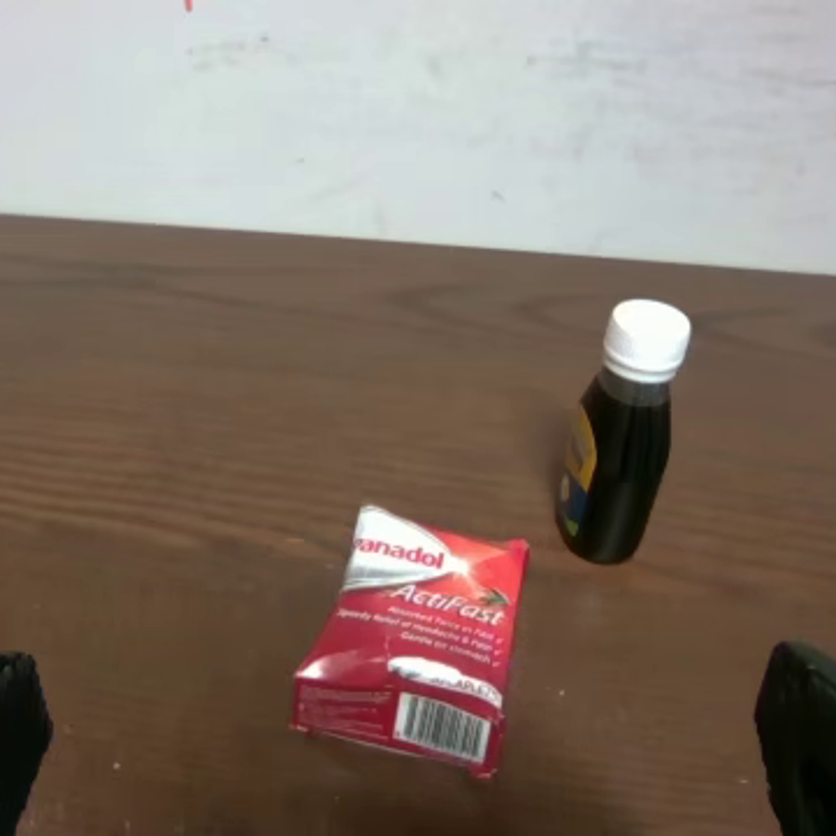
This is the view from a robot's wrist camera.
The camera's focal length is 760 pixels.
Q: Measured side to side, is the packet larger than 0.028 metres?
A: Yes.
